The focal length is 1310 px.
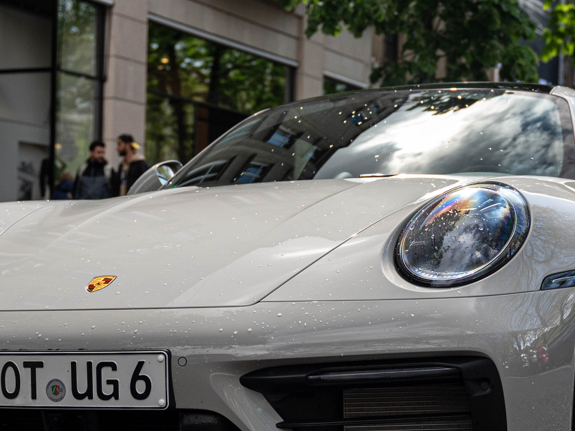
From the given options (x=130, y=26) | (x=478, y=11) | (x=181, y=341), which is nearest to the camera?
(x=181, y=341)

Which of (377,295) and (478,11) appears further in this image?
(478,11)

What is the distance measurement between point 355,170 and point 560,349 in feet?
3.86

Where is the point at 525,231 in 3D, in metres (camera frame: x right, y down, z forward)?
(0.60, 0.04, 3.26)

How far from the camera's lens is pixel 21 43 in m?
17.6

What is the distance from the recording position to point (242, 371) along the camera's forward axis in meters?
2.96

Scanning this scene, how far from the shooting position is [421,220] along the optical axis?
10.8 feet

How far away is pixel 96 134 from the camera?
60.0 feet

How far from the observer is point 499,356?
3031 millimetres

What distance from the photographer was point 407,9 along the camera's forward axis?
12.4m

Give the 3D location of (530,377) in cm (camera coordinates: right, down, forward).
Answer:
(58, 39, 310)

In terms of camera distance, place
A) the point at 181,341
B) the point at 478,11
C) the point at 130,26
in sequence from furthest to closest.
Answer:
the point at 130,26, the point at 478,11, the point at 181,341

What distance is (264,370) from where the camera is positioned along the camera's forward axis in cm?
298

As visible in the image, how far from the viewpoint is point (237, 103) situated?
21799 mm

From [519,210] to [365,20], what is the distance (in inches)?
374

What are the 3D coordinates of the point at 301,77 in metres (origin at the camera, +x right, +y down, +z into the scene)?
(0.27, -2.51, 23.84)

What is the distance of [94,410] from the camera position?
3.02 m

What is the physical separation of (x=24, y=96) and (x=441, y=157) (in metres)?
14.0

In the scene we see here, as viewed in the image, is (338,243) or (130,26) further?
(130,26)

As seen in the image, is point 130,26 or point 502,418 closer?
point 502,418

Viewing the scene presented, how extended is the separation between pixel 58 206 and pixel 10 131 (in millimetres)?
13370

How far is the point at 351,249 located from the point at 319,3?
1016 centimetres

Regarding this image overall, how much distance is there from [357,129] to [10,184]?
1331 cm
